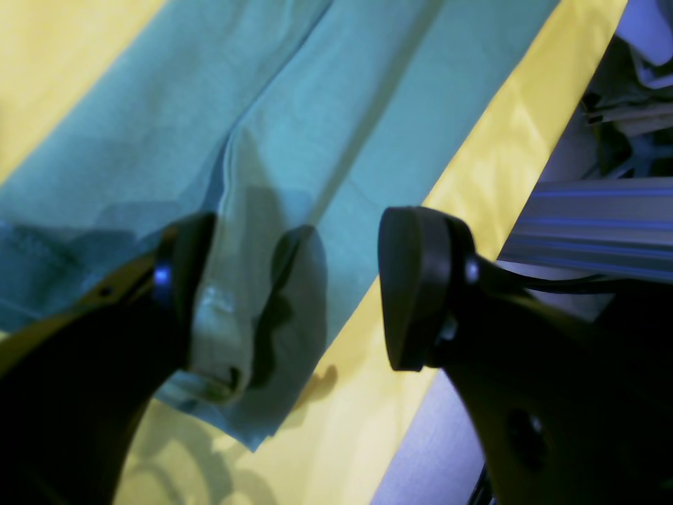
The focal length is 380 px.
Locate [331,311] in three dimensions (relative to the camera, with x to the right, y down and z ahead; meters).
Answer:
(-0.003, 0.028, 0.183)

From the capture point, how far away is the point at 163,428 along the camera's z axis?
14.5 centimetres

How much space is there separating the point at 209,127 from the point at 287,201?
4.3cm

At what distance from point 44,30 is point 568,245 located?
0.37m

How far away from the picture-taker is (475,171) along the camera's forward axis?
0.23 meters

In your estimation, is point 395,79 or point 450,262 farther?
point 395,79

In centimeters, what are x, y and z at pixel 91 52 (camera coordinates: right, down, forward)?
(-8.3, -6.8, 12.3)

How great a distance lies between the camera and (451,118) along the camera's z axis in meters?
0.21

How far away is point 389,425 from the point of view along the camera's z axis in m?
0.21

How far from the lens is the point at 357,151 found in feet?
0.59

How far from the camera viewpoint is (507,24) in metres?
0.23

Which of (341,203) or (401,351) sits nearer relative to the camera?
(401,351)

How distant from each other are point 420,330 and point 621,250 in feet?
0.95

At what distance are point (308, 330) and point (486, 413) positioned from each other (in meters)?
0.10

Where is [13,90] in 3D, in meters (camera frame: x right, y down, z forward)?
(-0.102, -0.051, 0.113)

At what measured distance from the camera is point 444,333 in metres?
0.09

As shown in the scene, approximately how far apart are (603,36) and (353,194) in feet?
0.89

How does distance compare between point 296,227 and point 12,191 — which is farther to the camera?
point 296,227

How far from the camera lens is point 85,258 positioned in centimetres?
12.5

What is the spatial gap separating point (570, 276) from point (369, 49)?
0.31m

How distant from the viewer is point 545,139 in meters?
0.28

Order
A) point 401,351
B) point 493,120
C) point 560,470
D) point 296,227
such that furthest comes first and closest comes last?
point 493,120, point 296,227, point 401,351, point 560,470

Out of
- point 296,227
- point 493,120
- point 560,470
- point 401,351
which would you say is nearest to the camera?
point 560,470
